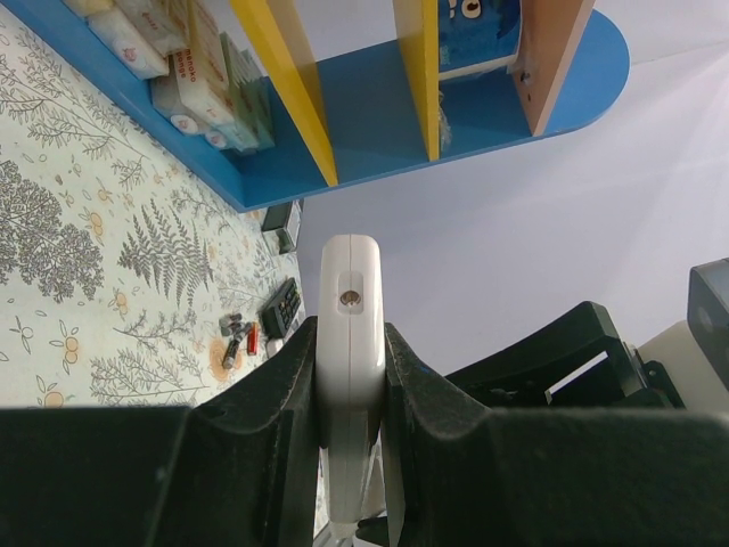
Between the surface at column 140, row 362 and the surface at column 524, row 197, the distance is 76.5 centimeters.
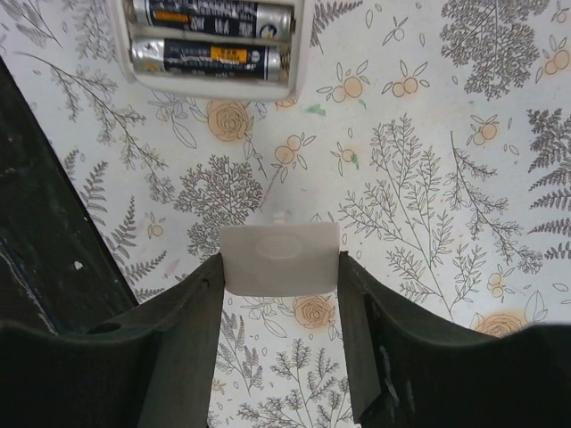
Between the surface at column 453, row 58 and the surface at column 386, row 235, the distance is 12.1 centimeters.
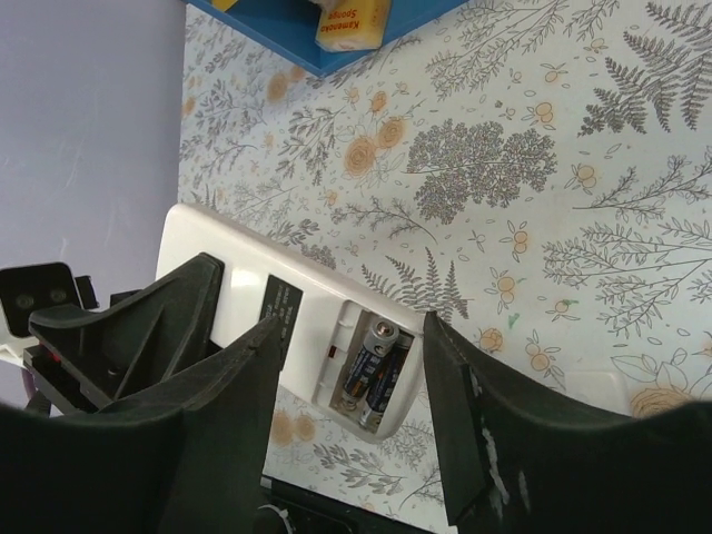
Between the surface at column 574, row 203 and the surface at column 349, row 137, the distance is 23.4 centimeters.
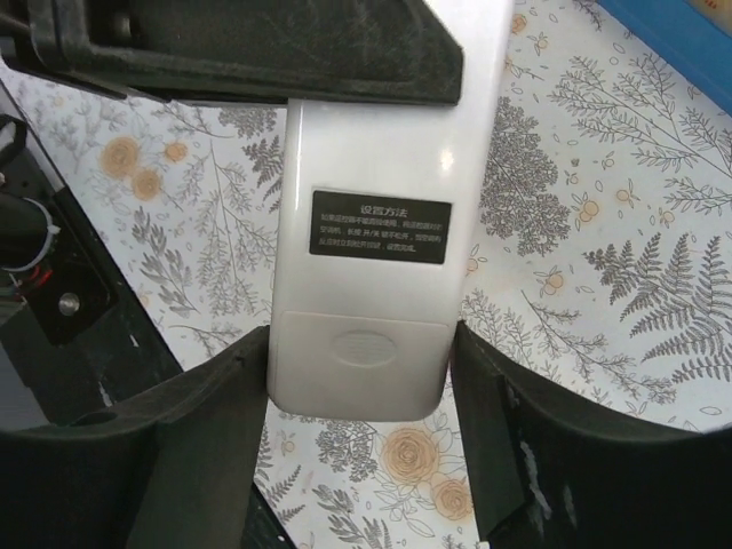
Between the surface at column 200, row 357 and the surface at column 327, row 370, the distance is 26.5 centimeters.
